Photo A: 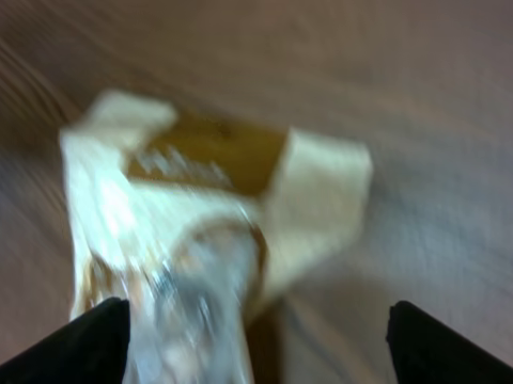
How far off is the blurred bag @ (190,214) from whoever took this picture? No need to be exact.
6 inches
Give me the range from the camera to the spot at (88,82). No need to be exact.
9 inches
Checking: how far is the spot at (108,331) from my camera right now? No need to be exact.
3 inches
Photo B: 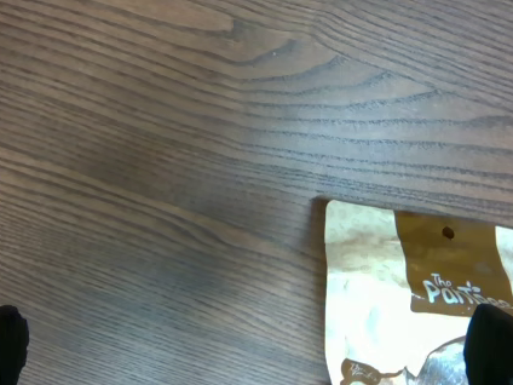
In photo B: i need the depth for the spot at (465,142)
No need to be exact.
10 inches
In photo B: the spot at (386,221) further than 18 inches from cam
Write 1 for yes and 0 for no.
0
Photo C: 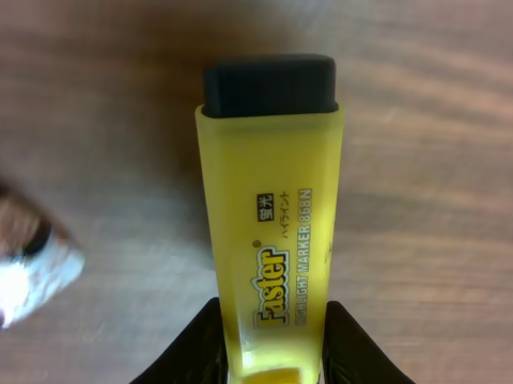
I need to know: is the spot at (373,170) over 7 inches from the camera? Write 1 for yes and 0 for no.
0
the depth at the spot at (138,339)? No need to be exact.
5 inches
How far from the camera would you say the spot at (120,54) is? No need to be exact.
3 inches
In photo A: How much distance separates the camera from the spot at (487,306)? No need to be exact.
6 inches
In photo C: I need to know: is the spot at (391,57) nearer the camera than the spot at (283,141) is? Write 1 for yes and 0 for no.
0
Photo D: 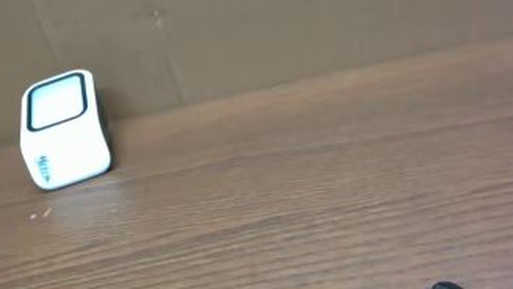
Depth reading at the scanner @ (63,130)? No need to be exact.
20 inches
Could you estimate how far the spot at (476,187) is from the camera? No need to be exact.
16 inches
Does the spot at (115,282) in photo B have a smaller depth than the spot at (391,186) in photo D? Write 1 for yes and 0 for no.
1
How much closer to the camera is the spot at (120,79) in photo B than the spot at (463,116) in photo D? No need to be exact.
9 inches
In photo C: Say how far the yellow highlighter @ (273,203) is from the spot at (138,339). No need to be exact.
3 inches
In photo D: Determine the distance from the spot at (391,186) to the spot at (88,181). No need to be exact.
12 inches
